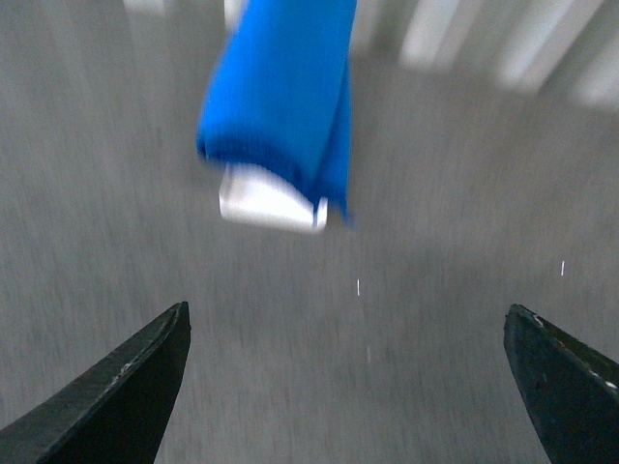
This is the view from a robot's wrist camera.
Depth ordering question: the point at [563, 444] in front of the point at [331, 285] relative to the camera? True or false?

True.

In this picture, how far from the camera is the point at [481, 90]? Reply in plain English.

The photo places the point at [481, 90] at a depth of 0.57 meters.

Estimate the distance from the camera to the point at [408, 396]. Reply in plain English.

From where the picture was taken, the point at [408, 396] is about 0.30 meters away.

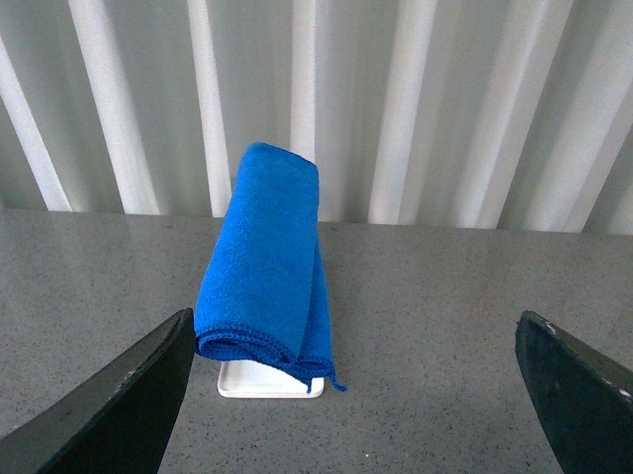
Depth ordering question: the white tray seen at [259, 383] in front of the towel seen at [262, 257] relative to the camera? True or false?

False.

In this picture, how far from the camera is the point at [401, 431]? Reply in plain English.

The photo places the point at [401, 431] at a depth of 0.37 meters.

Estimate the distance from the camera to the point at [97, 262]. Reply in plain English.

From where the picture was taken, the point at [97, 262] is about 0.58 meters away.

